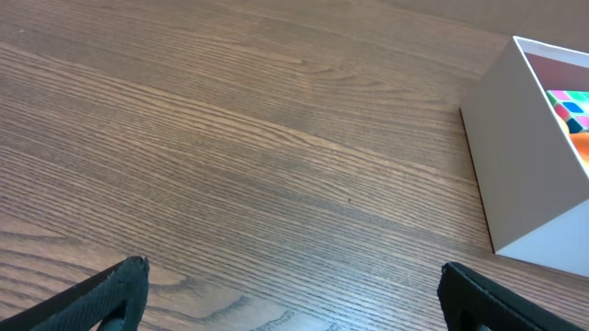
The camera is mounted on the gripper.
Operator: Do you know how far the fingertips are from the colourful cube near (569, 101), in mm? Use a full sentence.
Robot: Measured from the fingertips, the colourful cube near (569, 101) is 351 millimetres away.
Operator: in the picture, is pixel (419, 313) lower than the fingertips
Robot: Yes.
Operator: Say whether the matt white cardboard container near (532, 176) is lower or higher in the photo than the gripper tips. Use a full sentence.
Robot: The matt white cardboard container near (532, 176) is higher in the photo.
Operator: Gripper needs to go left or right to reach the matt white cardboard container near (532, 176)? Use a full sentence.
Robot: The side of the gripper that the matt white cardboard container near (532, 176) is on is the right.
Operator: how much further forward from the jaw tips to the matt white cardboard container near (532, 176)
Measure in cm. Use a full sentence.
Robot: Measured along the approach axis, the fingertips are short of the matt white cardboard container near (532, 176) by 12.0 centimetres.
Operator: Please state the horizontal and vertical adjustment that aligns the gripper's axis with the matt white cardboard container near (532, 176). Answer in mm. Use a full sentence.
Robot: The alignment correction needed for the matt white cardboard container near (532, 176) in the gripper frame is 173 millimetres right and 29 millimetres down.
